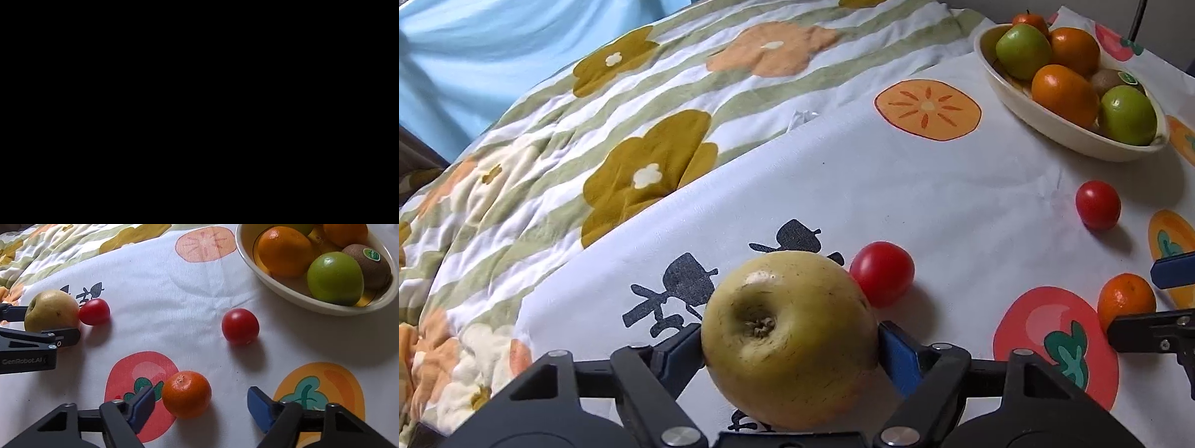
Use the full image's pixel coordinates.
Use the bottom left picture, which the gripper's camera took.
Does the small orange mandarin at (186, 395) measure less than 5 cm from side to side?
Yes.

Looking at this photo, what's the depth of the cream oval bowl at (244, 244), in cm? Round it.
22 cm.

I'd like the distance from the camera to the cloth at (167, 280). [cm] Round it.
25 cm.

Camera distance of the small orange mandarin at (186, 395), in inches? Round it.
6 in.

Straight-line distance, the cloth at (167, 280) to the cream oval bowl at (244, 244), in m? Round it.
0.10 m.

